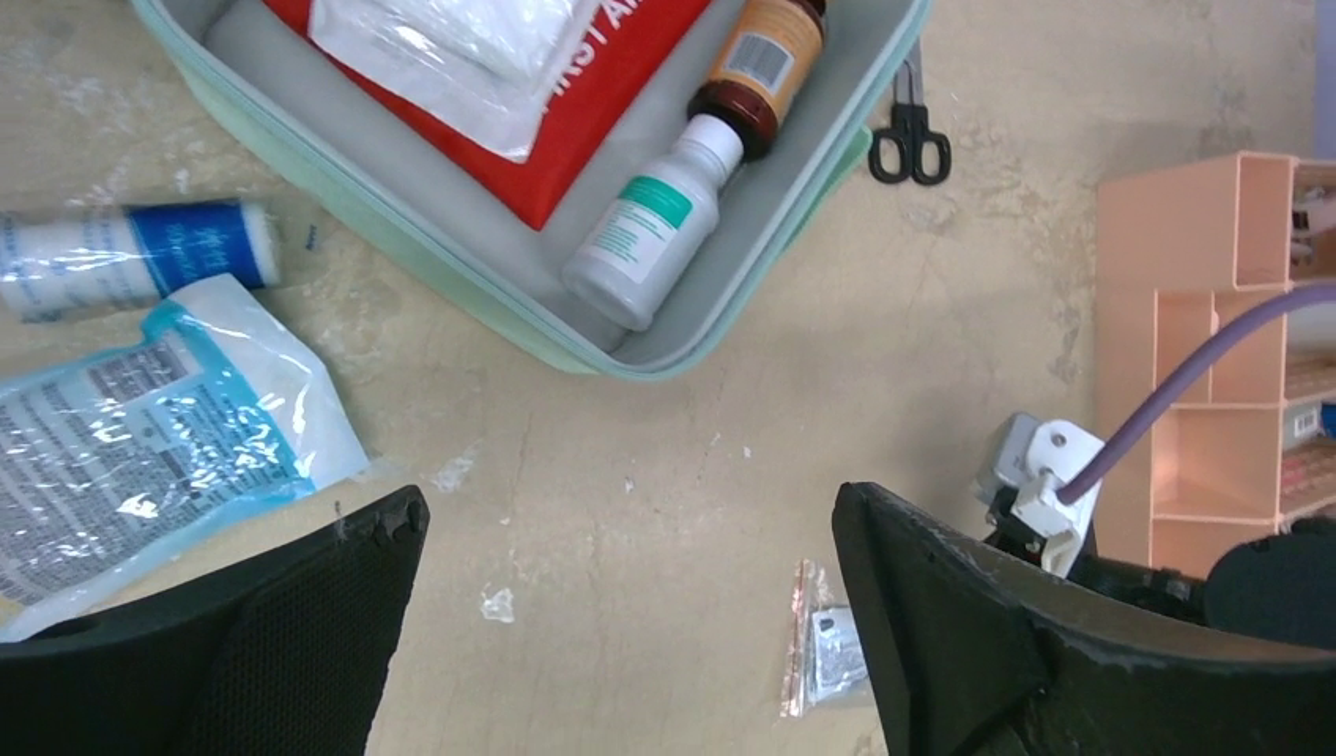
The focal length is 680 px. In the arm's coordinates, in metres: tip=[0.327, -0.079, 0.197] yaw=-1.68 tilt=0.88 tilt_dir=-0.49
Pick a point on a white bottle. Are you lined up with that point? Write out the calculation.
White bottle: pixel (624, 271)
Going straight down, the gripper lands at: (494, 426)
Gap right in the picture ≈ 0.044 m
Gap up in the picture ≈ 0.068 m
Picture right, in the arm's axes = (cos(yaw), sin(yaw)) = (cos(-1.68), sin(-1.68)) = (-0.109, -0.994)
Picture up, in the arm's axes = (-sin(yaw), cos(yaw)) = (0.994, -0.109)
Move = gap right × picture right + gap up × picture up = 0.044 × (-0.109, -0.994) + 0.068 × (0.994, -0.109) = (0.063, -0.051) m
Target = tip + move = (0.327, -0.079) + (0.063, -0.051) = (0.390, -0.130) m
Length of the move = √(0.063² + (-0.051)²) = 0.081 m
Lined up (within 0.02 m)? 0.081 ≥ 0.02, so no
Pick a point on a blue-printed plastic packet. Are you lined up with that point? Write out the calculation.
Blue-printed plastic packet: pixel (183, 432)
Going straight down, the gripper lands at: (494, 426)
Gap right in the picture ≈ -0.117 m
Gap up in the picture ≈ 0.003 m
Picture right, in the arm's axes = (cos(yaw), sin(yaw)) = (cos(-1.68), sin(-1.68)) = (-0.109, -0.994)
Picture up, in the arm's axes = (-sin(yaw), cos(yaw)) = (0.994, -0.109)
Move = gap right × picture right + gap up × picture up = -0.117 × (-0.109, -0.994) + 0.003 × (0.994, -0.109) = (0.016, 0.116) m
Target = tip + move = (0.327, -0.079) + (0.016, 0.116) = (0.343, 0.037) m
Length of the move = √(0.016² + 0.116²) = 0.117 m
Lined up (within 0.02 m)? 0.117 ≥ 0.02, so no
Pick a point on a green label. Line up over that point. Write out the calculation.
Green label: pixel (646, 189)
Going straight down, the gripper lands at: (494, 426)
Gap right in the picture ≈ 0.055 m
Gap up in the picture ≈ 0.105 m
Picture right, in the arm's axes = (cos(yaw), sin(yaw)) = (cos(-1.68), sin(-1.68)) = (-0.109, -0.994)
Picture up, in the arm's axes = (-sin(yaw), cos(yaw)) = (0.994, -0.109)
Move = gap right × picture right + gap up × picture up = 0.055 × (-0.109, -0.994) + 0.105 × (0.994, -0.109) = (0.098, -0.066) m
Target = tip + move = (0.327, -0.079) + (0.098, -0.066) = (0.425, -0.145) m
Length of the move = √(0.098² + (-0.066)²) = 0.118 m
Lined up before the move (within 0.02 m)? 0.118 ≥ 0.02, so no
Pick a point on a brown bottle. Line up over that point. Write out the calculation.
Brown bottle: pixel (763, 66)
Going straight down, the gripper lands at: (494, 426)
Gap right in the picture ≈ 0.110 m
Gap up in the picture ≈ 0.165 m
Picture right, in the arm's axes = (cos(yaw), sin(yaw)) = (cos(-1.68), sin(-1.68)) = (-0.109, -0.994)
Picture up, in the arm's axes = (-sin(yaw), cos(yaw)) = (0.994, -0.109)
Move = gap right × picture right + gap up × picture up = 0.110 × (-0.109, -0.994) + 0.165 × (0.994, -0.109) = (0.152, -0.127) m
Target = tip + move = (0.327, -0.079) + (0.152, -0.127) = (0.479, -0.206) m
Length of the move = √(0.152² + (-0.127)²) = 0.198 m
Lined up before the move (within 0.02 m)? 0.198 ≥ 0.02, so no
